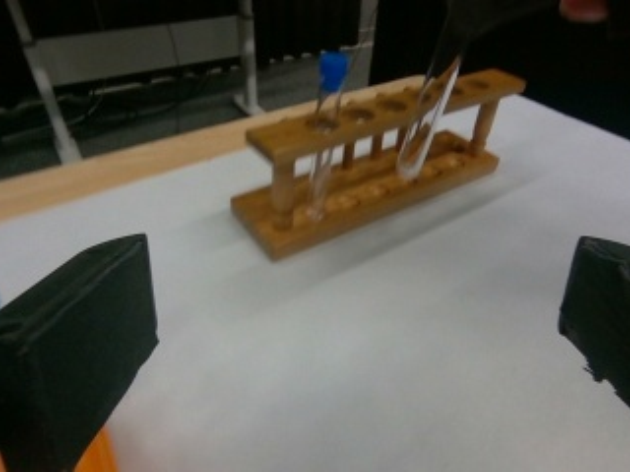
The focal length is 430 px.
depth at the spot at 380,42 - 57.7 inches
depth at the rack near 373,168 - 14.5 inches
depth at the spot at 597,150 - 17.5 inches
